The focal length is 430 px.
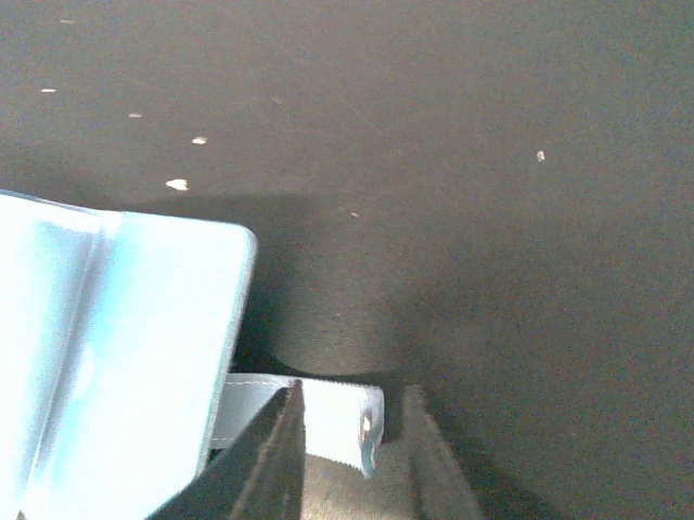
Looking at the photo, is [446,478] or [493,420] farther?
[493,420]

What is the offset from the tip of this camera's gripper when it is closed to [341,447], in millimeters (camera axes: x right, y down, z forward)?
(-3, 21, 27)

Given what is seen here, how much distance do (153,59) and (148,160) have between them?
0.149 ft

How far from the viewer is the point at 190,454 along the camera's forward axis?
0.329 ft

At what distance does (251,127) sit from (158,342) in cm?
8.9

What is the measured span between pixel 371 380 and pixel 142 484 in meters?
0.067

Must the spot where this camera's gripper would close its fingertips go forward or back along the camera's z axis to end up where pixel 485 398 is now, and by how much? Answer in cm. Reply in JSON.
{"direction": "forward", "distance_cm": 2.8}

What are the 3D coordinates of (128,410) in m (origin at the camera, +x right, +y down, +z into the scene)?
(-0.053, 0.037, 0.104)

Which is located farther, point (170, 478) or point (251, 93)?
point (251, 93)

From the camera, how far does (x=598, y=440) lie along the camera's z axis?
11.5 cm

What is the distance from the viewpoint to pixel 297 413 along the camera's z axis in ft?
0.290

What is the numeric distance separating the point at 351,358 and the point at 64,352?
0.081 metres

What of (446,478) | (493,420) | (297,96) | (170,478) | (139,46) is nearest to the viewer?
(446,478)

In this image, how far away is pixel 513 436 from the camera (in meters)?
0.120

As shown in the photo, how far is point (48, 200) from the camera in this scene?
0.174 meters

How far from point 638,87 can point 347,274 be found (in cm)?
10.7

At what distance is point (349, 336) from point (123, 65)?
0.149m

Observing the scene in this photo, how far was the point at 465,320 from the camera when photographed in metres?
0.129

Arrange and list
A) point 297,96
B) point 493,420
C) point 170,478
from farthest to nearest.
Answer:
point 297,96, point 493,420, point 170,478

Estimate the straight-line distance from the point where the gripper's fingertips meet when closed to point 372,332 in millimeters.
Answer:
41

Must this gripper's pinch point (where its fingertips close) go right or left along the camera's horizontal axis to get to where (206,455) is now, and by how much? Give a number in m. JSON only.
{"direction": "left", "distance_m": 0.036}

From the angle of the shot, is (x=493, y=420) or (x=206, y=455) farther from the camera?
(x=493, y=420)

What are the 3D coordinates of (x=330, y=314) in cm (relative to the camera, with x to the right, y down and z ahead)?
(-0.4, 1.7, 13.8)

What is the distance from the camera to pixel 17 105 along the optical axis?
0.615 feet

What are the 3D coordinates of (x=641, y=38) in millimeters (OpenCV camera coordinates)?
(94, -70, 132)

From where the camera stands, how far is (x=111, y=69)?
0.179m

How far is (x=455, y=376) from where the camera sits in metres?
0.127
